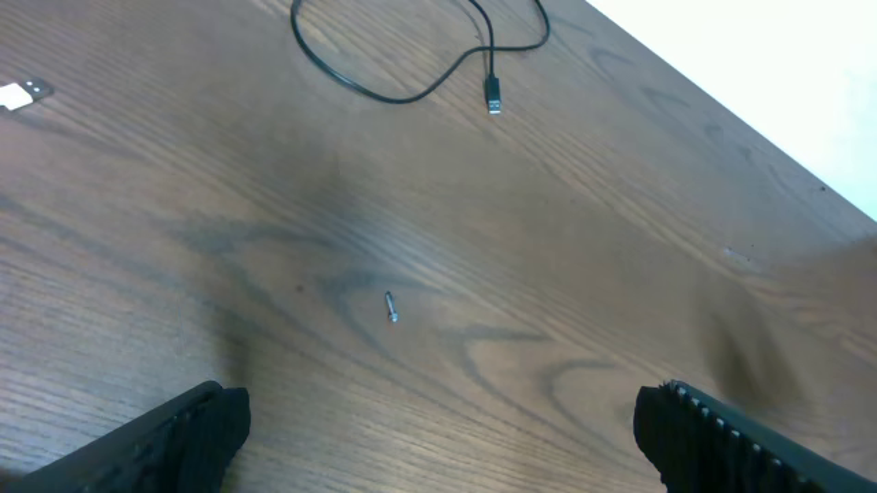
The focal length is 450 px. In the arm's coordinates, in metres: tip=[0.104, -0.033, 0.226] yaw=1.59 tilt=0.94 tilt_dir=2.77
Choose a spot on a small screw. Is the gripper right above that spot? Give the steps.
Small screw: at (388, 296)
Spot straight below the gripper: (271, 420)
Error right in the picture ≈ 0.077 m
Error up in the picture ≈ 0.095 m
Picture right, in the arm's axes = (cos(yaw), sin(yaw)) = (cos(1.59), sin(1.59)) = (-0.019, 1.000)
Picture up, in the arm's axes = (-sin(yaw), cos(yaw)) = (-1.000, -0.019)
Move = error right · picture right + error up · picture up = 0.077 · (-0.019, 1.000) + 0.095 · (-1.000, -0.019) = (-0.096, 0.075) m
New position = tip + move = (0.104, -0.033) + (-0.096, 0.075) = (0.008, 0.042) m
Distance to move = √((-0.096)² + 0.075²) = 0.122 m
Lined up (within 0.02 m)? 0.122 ≥ 0.02, so no
